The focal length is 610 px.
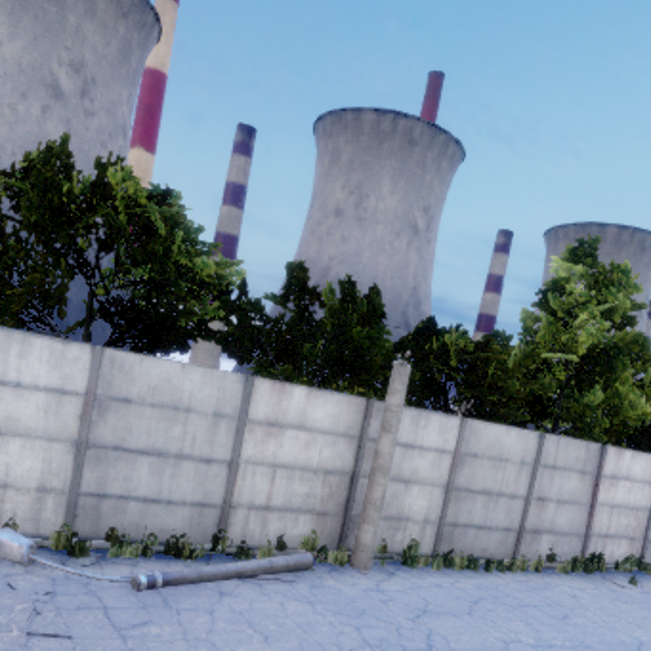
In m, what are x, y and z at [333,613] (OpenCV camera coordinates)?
(0.13, 5.05, 9.88)

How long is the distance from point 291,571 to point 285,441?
2848 millimetres

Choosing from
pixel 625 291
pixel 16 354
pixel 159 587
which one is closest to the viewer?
pixel 159 587

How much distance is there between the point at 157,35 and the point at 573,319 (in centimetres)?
8117

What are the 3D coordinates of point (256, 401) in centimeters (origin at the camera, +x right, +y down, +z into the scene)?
(-146, 173, 1291)

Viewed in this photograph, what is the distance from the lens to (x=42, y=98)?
72729 mm

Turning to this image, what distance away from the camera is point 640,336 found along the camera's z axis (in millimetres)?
26350

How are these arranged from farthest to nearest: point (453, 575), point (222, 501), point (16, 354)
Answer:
1. point (453, 575)
2. point (222, 501)
3. point (16, 354)

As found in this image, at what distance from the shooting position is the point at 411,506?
14.7 m

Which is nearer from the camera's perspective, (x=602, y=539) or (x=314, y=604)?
(x=314, y=604)

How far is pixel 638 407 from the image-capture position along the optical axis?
19.2 m

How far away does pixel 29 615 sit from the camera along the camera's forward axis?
7675mm

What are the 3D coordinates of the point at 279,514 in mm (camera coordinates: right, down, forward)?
(-1027, 4296, 13119)

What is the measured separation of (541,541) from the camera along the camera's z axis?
55.2 feet

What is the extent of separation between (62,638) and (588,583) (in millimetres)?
13653

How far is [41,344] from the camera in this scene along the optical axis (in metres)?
11.0

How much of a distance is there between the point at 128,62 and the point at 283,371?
2937 inches

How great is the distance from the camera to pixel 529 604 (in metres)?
12.6

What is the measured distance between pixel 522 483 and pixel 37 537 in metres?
12.2

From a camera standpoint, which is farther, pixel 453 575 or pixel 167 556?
pixel 453 575

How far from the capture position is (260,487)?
12.9 metres

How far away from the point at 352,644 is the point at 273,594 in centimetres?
204

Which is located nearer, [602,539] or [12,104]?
[602,539]
